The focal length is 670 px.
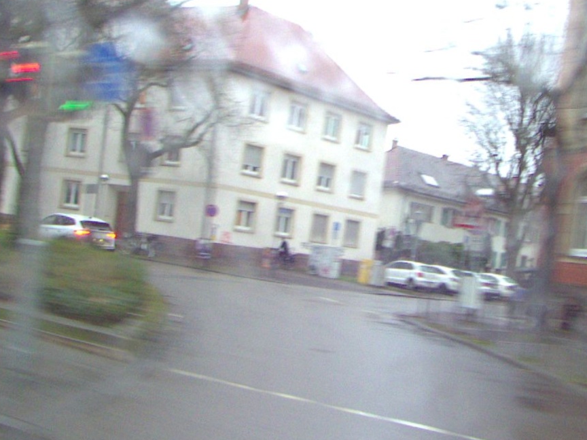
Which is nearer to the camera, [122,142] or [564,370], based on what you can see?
[564,370]

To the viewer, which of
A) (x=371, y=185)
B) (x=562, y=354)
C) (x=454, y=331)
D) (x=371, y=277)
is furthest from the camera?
(x=371, y=185)

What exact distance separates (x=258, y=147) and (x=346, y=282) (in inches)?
356

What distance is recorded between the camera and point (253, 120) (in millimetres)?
37627

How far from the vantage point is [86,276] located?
11.4 metres

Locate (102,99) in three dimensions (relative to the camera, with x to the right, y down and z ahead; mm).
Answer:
(-1883, -1143, 6902)

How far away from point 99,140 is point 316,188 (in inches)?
513

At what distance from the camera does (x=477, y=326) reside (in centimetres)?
1748

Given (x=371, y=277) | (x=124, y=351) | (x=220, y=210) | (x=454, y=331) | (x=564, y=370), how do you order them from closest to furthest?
(x=124, y=351)
(x=564, y=370)
(x=454, y=331)
(x=371, y=277)
(x=220, y=210)

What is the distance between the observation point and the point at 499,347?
13.4 m

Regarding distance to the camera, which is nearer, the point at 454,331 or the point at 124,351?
the point at 124,351

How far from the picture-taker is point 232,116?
121 ft

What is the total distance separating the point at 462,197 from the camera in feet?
184

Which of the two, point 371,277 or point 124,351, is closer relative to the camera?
point 124,351

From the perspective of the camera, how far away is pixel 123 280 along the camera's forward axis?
1134 cm

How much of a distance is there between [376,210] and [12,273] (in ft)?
114

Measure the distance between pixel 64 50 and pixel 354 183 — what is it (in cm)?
3647

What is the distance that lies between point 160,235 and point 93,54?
1263 inches

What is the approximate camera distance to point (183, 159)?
1497 inches

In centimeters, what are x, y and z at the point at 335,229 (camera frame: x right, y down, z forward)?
(242, 53, 3718)

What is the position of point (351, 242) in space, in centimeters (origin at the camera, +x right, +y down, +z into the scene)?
(378, 143, 4284)

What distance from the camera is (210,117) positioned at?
37.5 metres

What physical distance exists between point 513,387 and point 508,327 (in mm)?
9815
